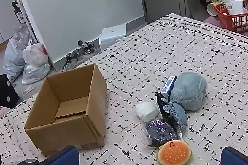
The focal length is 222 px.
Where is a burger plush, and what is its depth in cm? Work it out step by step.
Pixel: (174, 154)
Endpoints: (157, 160), (190, 149)
Apparent size = sqrt((190 - 157)**2 + (160 - 149)**2) = 35 px
True size ~ 6.2 cm
Depth = focal length * true size / apparent size = 222 * 6.2 / 35 = 39.3 cm
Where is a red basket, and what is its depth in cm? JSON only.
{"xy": [245, 17], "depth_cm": 69.5}
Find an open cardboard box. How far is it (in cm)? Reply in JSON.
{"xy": [71, 111], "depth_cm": 56.8}
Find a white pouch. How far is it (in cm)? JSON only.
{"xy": [147, 109], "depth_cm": 48.6}
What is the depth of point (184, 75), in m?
0.482
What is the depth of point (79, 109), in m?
0.566
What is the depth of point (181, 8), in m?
1.546
